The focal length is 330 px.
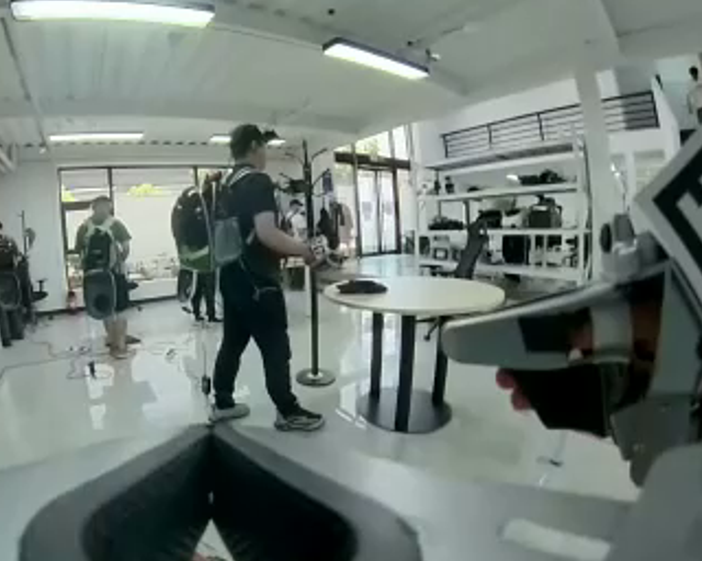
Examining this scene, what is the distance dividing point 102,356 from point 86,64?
282.2 centimetres

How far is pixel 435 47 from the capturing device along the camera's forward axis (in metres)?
2.923

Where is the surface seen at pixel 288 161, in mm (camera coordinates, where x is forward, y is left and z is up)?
(4880, 862, 1819)

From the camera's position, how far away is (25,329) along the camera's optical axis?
2891 mm

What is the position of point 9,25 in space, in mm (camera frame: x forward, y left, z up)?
(1146, 2168, 1928)

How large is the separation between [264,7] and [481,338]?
284.1 cm

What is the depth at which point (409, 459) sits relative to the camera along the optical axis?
5.087 feet

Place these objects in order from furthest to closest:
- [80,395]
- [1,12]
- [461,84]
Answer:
[461,84] > [80,395] > [1,12]

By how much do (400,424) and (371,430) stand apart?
15.3 cm

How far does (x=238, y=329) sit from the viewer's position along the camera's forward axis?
168.5cm

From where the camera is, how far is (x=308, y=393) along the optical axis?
2.174 meters

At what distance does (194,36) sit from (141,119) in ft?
5.075

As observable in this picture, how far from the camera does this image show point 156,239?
4493 mm

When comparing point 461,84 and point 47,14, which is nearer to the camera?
point 47,14

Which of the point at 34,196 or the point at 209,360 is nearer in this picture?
the point at 209,360

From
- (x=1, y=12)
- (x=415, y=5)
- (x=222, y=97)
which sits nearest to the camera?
(x=1, y=12)

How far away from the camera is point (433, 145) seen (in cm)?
661.9

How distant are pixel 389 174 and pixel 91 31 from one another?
4.509m

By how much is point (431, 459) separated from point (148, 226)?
475.9 cm

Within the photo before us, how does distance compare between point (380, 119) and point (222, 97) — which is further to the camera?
point (380, 119)

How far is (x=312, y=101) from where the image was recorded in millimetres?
4119

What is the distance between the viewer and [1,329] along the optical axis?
2.241 m

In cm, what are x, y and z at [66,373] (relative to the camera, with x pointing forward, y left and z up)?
(199.1, 224.4, -82.0)
